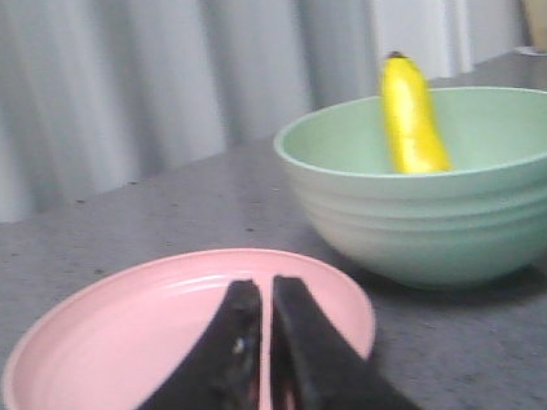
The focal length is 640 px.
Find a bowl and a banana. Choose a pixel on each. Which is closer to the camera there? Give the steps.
Bowl: pixel (464, 225), depth ≈ 33.9 cm
Banana: pixel (417, 146), depth ≈ 45.0 cm
Depths: 33.9 < 45.0
Answer: bowl
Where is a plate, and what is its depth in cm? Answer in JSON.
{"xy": [109, 344], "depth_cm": 38.7}
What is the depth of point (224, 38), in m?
0.784
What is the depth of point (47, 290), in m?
0.480
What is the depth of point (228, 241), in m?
0.520
